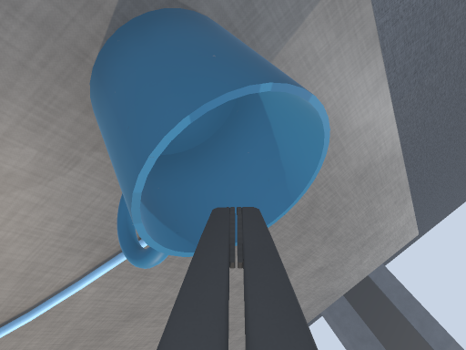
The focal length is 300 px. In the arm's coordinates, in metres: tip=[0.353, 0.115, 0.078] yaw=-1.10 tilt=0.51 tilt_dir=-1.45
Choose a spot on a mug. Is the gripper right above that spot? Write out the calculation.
Mug: at (217, 149)
Where the gripper would land: (170, 112)
Error right in the image ≈ 0.023 m
Error up in the image ≈ -0.027 m
Image right, in the arm's axes = (cos(yaw), sin(yaw)) = (cos(-1.10), sin(-1.10)) = (0.454, -0.891)
Image up, in the arm's axes = (-sin(yaw), cos(yaw)) = (0.891, 0.454)
Move = error right × image right + error up × image up = 0.023 × (0.454, -0.891) + (-0.027) × (0.891, 0.454) = (-0.014, -0.033) m
New position = tip + move = (0.353, 0.115) + (-0.014, -0.033) = (0.339, 0.082) m
Length of the move = √((-0.014)² + (-0.033)²) = 0.036 m
Lined up (within 0.02 m)? 0.036 ≥ 0.02, so no
